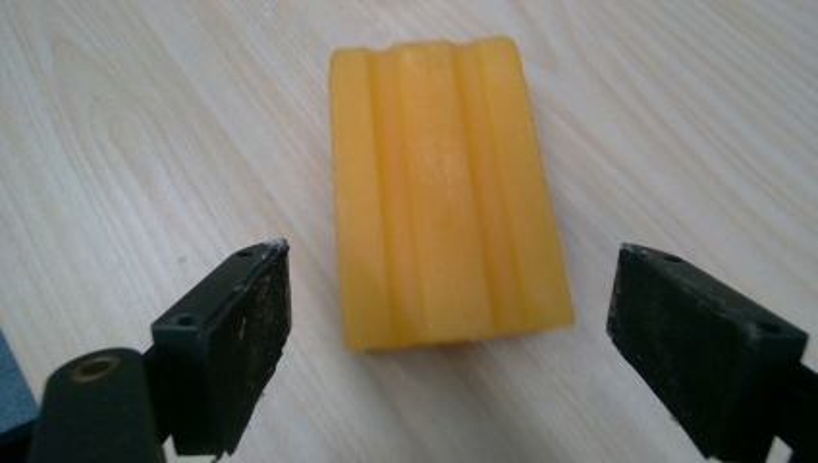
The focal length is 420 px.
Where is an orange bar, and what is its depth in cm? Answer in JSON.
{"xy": [442, 193], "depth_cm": 13.7}
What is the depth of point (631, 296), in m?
0.086
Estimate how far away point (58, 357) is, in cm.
15.2
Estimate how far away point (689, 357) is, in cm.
7.1
